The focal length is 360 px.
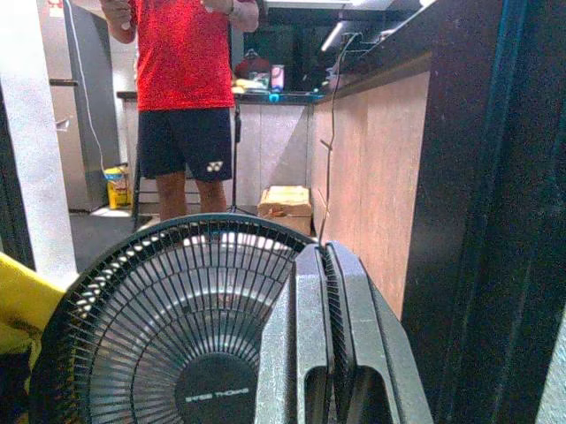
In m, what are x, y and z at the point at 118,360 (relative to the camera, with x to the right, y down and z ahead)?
(-0.158, 0.145, 0.344)

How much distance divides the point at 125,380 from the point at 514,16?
0.426 metres

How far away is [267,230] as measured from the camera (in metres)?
0.367

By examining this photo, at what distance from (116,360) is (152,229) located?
0.428ft

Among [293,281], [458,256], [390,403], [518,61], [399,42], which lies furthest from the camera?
[399,42]

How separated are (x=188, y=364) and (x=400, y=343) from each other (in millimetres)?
324

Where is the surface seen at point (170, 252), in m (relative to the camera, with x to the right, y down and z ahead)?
(-0.113, 0.042, 0.360)

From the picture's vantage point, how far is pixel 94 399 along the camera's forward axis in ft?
1.098

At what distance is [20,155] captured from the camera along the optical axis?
3.414 ft

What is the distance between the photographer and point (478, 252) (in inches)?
10.06

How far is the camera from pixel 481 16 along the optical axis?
0.249 m

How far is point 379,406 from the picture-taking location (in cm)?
6.5

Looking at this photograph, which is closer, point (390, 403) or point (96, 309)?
point (390, 403)

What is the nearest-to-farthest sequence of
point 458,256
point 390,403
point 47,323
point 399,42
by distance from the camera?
point 390,403 → point 458,256 → point 47,323 → point 399,42

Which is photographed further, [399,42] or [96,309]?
[399,42]

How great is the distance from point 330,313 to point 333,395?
0.017 m

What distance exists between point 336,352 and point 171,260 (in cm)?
31.1

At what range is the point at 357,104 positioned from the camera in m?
0.912

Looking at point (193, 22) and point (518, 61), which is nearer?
point (518, 61)

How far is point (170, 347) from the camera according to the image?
352 millimetres

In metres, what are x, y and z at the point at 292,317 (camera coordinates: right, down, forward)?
(0.002, 0.023, 0.078)

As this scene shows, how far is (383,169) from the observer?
67.8 cm

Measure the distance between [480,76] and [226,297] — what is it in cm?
29.0
